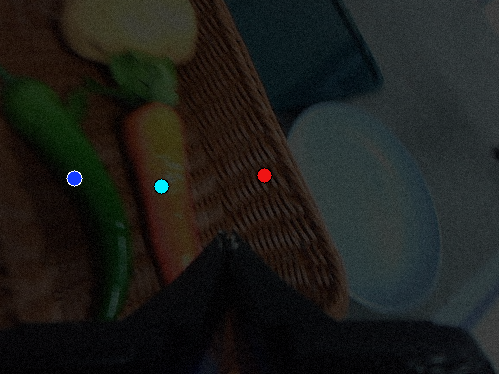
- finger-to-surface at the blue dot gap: 13 centimetres
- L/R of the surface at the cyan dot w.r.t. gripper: left
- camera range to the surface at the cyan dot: 25 centimetres
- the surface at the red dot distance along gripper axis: 15 centimetres
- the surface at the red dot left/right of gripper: right
